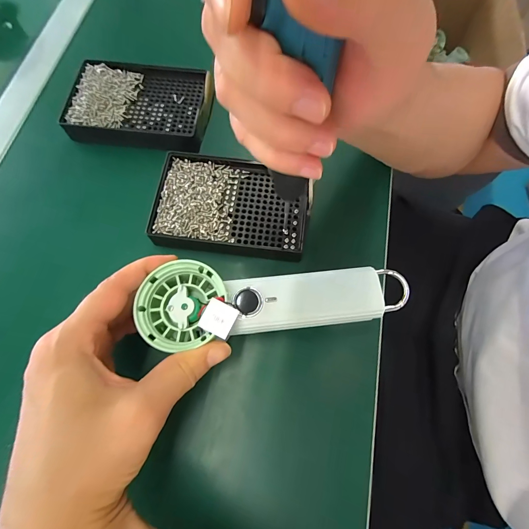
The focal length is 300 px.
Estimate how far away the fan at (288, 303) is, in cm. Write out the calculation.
Edges: (132, 320), (401, 275)
True span ~ 19.6 cm
Span in pixels = sqrt((401 - 132)**2 + (320 - 275)**2) = 273 px
Depth = focal length * true span / span in pixels = 300 * 19.6 / 273 = 21.5 cm
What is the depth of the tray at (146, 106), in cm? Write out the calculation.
Edges: (66, 101), (211, 114)
True span ~ 15.2 cm
Span in pixels = sqrt((211 - 66)**2 + (114 - 101)**2) = 146 px
Depth = focal length * true span / span in pixels = 300 * 15.2 / 146 = 31.2 cm
